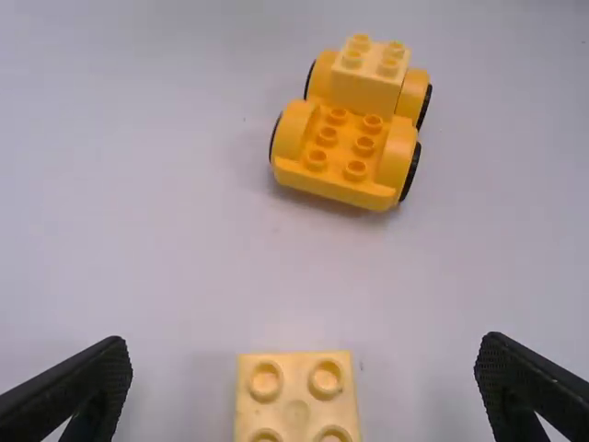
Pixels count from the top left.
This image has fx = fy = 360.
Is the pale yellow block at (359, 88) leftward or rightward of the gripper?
right
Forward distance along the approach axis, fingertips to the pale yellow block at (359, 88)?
Estimated 0.107 meters.
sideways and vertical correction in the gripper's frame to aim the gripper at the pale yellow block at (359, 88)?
Move the gripper 0.026 meters right and 0.056 meters up.
